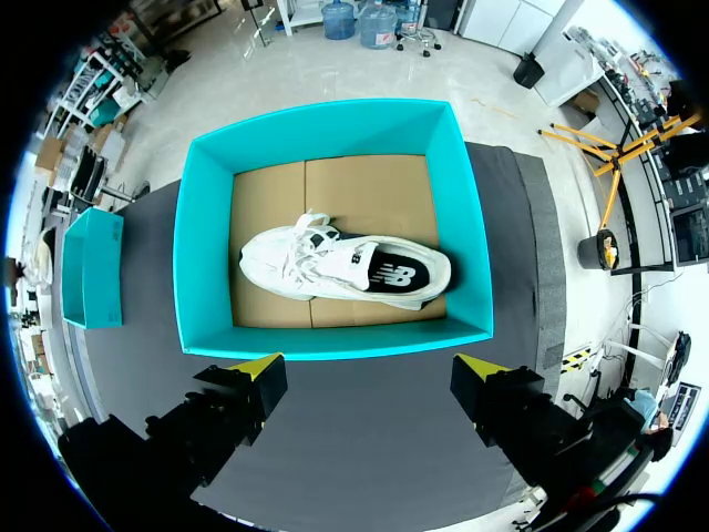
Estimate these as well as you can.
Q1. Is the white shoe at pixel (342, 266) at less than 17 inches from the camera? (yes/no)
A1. Yes

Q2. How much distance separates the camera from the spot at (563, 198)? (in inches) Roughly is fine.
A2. Approximately 46 inches

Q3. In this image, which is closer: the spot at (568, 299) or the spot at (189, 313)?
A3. The spot at (189, 313)

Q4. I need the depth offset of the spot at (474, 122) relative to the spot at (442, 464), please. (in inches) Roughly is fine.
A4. Approximately 34 inches

